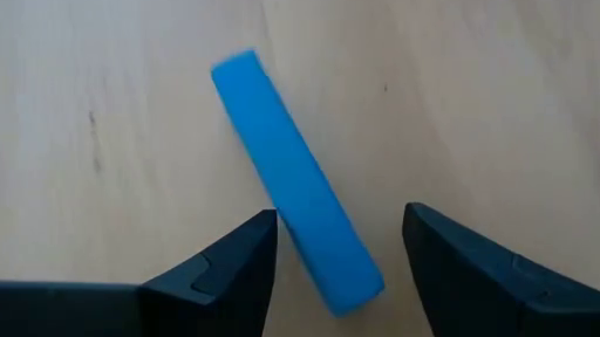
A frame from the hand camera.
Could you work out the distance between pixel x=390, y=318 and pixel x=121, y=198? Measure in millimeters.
93 millimetres.
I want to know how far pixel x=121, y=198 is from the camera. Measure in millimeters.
124 millimetres.
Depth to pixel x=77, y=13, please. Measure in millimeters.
144 millimetres.
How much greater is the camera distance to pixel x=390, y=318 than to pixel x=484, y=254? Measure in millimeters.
40 millimetres.
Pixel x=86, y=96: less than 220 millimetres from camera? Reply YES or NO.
YES.
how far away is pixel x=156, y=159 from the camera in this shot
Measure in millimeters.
127 millimetres.
